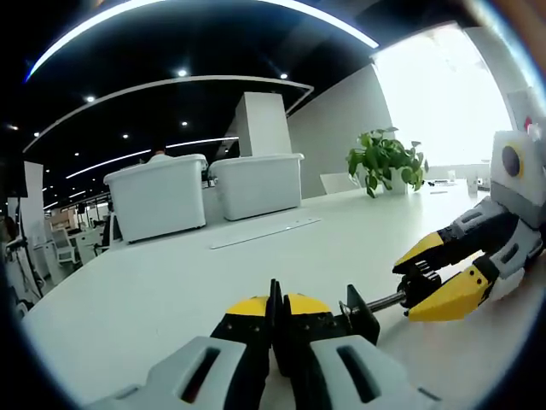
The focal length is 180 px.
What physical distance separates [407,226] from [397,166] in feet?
1.630

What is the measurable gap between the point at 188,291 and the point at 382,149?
2.742 feet

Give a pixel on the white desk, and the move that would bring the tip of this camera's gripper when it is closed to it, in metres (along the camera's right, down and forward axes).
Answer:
(145, 300), offset (-0.171, 0.070, 0.038)

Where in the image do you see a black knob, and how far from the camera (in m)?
(418, 287), 0.089 m

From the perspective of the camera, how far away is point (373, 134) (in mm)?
784

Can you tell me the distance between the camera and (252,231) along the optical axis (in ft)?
1.582

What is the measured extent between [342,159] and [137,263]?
3.165 m

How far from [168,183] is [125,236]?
11.16 inches

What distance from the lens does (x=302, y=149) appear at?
157.68 inches

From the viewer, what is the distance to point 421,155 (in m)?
0.630

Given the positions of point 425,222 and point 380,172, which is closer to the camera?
point 425,222

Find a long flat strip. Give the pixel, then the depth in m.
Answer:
[264, 232], 0.445 m

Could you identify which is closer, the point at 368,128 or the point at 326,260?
the point at 326,260

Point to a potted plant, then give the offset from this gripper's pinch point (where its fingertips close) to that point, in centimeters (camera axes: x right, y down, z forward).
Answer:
(386, 161), offset (46.3, -25.0, 53.9)

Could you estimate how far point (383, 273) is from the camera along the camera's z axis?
0.551ft

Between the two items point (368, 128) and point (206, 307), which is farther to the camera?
point (368, 128)

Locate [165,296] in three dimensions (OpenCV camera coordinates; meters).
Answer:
(-0.146, 0.114, 0.176)

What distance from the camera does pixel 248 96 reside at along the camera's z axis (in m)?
2.714

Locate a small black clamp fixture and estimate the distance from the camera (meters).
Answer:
(358,318), 0.078 meters

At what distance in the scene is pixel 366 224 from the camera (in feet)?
1.219

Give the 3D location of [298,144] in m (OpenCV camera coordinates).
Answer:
(0.454, -1.495, 4.130)

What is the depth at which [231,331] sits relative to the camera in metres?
0.063
